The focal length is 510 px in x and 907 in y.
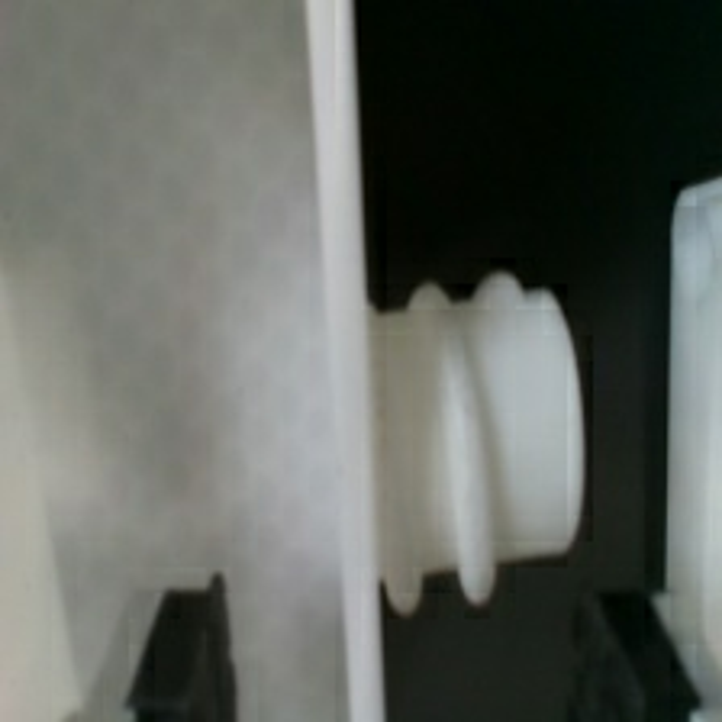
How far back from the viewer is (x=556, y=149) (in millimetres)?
92

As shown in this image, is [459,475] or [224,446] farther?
[224,446]

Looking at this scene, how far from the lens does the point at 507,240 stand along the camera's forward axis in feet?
0.311

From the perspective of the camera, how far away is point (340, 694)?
0.110m

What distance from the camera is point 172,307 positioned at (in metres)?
0.092

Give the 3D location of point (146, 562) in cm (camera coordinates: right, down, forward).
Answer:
(-4.4, 2.3, 10.2)

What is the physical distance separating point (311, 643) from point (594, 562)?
61 millimetres

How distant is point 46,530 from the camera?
0.099 m

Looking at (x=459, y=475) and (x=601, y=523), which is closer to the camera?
(x=459, y=475)

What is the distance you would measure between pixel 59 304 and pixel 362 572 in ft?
0.221

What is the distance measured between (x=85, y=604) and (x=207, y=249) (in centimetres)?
4.9

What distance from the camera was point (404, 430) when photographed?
62 mm

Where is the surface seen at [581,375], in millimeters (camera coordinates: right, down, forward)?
(43, 2, 101)

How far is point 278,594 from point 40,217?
0.058 meters

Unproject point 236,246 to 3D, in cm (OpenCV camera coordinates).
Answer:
(-2.3, -1.1, 9.1)

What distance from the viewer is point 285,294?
0.093m

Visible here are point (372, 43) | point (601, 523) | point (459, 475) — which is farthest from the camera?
point (601, 523)

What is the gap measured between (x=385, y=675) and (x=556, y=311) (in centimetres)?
6.6

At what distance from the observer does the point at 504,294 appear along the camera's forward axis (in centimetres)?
6.5

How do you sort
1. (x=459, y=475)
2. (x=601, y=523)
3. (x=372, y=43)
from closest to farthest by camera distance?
(x=459, y=475), (x=372, y=43), (x=601, y=523)

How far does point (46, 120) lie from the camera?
3.36 inches

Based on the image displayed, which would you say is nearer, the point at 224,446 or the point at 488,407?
the point at 488,407

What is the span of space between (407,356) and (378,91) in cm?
3.6
